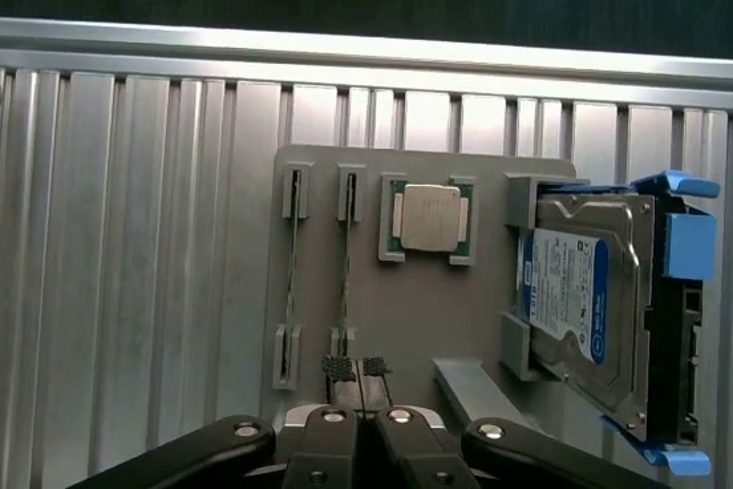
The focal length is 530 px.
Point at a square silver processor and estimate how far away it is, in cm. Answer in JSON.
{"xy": [432, 206], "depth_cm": 34.5}
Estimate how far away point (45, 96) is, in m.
0.372
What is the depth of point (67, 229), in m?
0.369
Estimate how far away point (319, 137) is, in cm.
37.0
